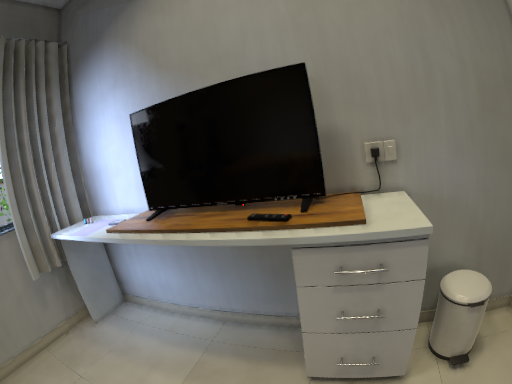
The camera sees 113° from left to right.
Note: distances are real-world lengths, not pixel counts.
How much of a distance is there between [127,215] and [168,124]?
2.363ft

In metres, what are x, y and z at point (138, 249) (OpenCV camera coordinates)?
(-0.795, 0.389, 1.608)

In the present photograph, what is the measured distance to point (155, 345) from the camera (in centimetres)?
130.5

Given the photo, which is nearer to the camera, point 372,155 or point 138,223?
point 372,155

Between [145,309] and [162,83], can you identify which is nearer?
[162,83]

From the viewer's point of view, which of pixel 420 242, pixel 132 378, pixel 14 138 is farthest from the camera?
pixel 14 138

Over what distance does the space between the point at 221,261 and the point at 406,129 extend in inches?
44.69

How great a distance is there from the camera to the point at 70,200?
1.53m

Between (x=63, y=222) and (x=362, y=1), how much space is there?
2.17 metres

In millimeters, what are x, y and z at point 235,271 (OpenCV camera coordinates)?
(-113, 436, 1380)

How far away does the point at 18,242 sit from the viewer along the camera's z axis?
119.8cm

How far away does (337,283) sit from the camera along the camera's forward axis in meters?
0.78

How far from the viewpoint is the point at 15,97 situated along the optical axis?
1.14 metres

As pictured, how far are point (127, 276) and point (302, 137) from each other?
1630 millimetres

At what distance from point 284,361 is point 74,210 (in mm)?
1671

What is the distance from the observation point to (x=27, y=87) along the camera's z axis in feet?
3.97

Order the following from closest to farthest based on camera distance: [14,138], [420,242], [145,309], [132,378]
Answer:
[420,242], [132,378], [14,138], [145,309]

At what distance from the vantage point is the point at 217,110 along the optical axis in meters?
1.04

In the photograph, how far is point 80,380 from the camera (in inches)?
37.74

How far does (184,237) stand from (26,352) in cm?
159.4

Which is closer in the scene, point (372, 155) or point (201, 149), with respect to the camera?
point (372, 155)

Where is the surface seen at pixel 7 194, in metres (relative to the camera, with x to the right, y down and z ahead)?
(-1.495, 0.015, 1.057)

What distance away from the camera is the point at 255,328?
1.39 meters
